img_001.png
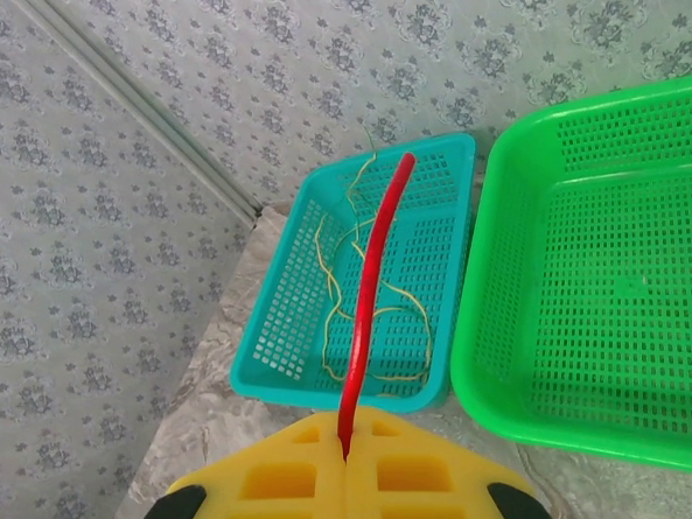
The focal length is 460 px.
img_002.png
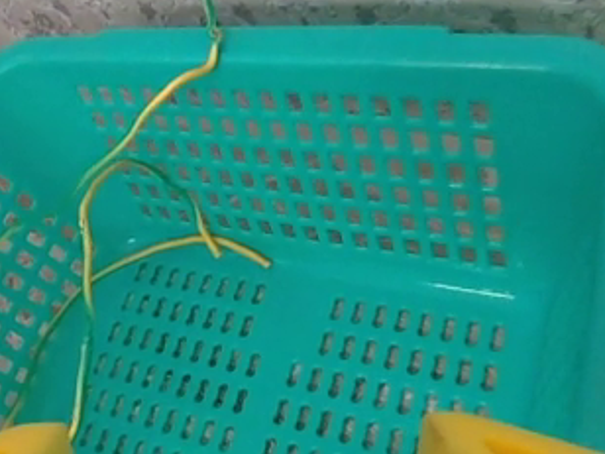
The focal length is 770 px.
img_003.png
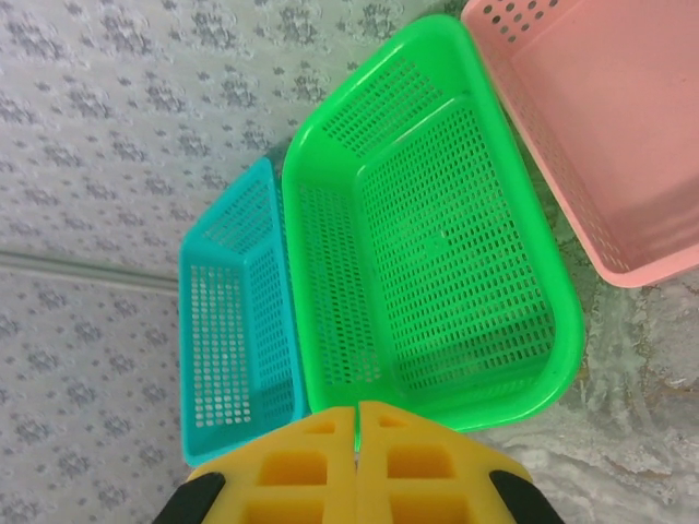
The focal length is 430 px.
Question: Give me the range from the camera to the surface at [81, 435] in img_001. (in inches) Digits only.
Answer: 26.3

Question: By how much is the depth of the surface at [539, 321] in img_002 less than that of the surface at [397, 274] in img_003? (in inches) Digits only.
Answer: 8.2

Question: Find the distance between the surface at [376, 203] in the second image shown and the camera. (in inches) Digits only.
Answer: 11.3

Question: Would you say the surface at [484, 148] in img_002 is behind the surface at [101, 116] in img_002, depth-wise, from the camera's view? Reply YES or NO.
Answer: NO.

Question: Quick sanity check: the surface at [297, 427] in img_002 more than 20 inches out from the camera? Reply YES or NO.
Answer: NO.

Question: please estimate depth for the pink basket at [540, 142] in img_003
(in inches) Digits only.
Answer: 13.2

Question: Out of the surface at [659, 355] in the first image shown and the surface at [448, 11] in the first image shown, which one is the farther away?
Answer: surface at [448, 11] in the first image shown

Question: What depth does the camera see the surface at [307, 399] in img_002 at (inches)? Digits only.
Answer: 11.8

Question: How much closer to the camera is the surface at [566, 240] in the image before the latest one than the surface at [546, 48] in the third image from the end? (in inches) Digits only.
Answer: 9.4

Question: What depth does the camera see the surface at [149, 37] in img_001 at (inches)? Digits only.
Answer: 25.6

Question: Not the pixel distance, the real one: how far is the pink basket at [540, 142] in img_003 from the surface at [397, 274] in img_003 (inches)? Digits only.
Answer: 8.4

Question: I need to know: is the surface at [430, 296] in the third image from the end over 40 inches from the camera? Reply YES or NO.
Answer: NO.

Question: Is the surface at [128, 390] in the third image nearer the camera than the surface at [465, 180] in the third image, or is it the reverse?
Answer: surface at [465, 180] in the third image

